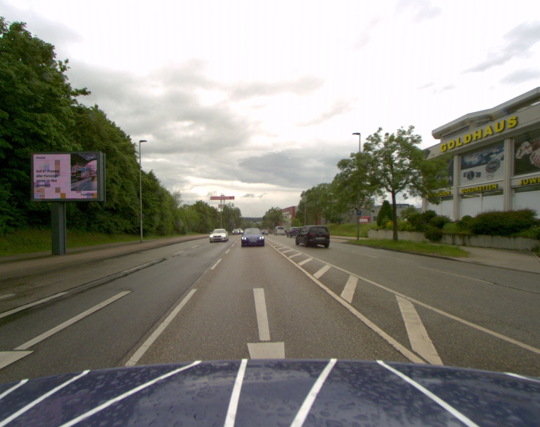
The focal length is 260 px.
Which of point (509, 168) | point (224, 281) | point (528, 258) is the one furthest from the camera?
point (509, 168)

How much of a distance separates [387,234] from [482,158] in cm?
1139

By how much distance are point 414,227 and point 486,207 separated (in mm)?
6277

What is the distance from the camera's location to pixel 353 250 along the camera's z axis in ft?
58.8

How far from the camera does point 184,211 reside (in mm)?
55250

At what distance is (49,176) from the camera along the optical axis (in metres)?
13.5

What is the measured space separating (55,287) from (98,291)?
1789mm

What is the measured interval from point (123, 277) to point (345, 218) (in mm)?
55242

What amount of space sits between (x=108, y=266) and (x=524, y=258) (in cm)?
1936

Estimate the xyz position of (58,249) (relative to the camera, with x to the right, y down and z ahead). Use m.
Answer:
(-11.77, 1.99, 13.43)

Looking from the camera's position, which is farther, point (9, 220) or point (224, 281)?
point (9, 220)

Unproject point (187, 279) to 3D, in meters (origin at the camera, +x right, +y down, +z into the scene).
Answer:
(-2.71, 2.16, 8.23)

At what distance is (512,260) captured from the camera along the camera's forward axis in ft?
42.4

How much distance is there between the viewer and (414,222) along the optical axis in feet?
90.5

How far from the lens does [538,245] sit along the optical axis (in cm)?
1710

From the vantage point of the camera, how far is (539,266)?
11330mm

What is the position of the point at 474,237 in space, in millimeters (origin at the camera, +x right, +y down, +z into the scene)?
(15171, 1877, 21331)

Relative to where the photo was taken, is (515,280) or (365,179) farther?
(365,179)

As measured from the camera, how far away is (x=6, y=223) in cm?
1670

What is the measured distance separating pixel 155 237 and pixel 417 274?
111 ft

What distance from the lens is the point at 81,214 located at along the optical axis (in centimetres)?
2285

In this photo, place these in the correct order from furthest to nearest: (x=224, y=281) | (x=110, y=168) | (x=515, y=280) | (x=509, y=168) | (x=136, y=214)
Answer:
(x=136, y=214), (x=509, y=168), (x=110, y=168), (x=515, y=280), (x=224, y=281)

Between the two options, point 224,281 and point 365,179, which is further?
point 365,179
